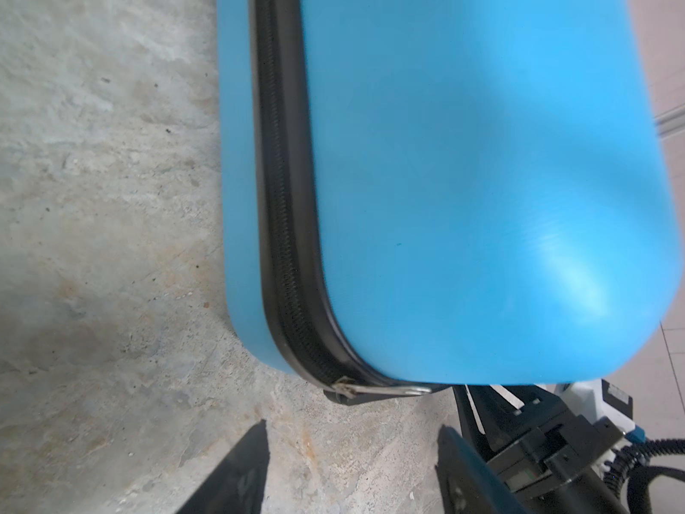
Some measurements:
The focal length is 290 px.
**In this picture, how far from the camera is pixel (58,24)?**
0.188 m

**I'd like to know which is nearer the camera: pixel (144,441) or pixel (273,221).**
Pixel (273,221)

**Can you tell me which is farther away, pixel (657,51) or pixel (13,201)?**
Pixel (657,51)

